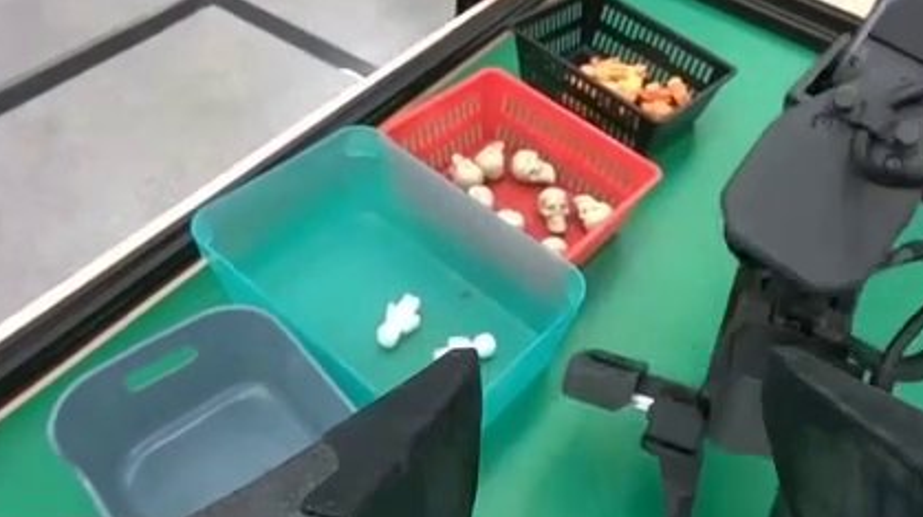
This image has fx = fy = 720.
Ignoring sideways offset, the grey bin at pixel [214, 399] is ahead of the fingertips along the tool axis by 23 centimetres.
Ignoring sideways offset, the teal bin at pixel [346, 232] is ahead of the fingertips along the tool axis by 34 centimetres.
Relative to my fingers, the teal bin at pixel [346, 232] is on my left.
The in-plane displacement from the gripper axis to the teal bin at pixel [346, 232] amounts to 15 centimetres to the left and 8 centimetres down.
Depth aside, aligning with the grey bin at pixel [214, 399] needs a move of 19 centimetres to the left and 14 centimetres down.
